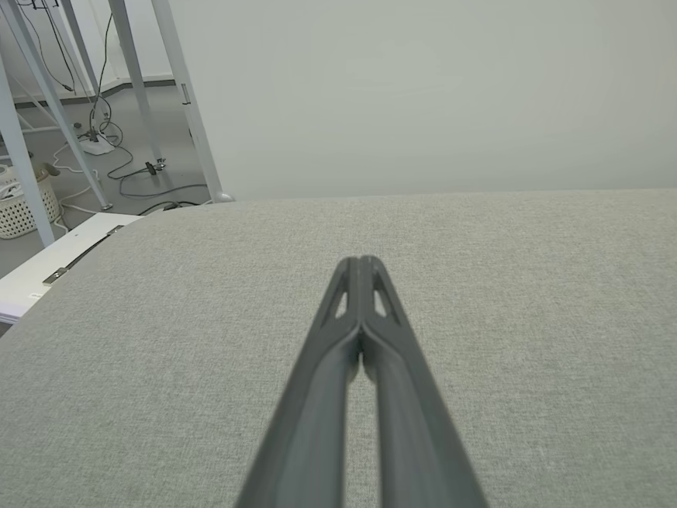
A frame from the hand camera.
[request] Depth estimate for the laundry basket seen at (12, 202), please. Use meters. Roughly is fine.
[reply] Around 1.17 meters.
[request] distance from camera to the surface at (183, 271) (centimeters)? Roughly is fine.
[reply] The depth is 37 centimeters.
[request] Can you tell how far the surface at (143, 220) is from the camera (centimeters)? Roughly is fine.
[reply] Approximately 51 centimeters.
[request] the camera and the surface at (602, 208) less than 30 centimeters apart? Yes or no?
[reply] no
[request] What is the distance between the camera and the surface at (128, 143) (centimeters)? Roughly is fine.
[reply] 189 centimeters.
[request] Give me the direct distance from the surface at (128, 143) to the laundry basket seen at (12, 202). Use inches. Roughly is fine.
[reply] Around 33 inches.
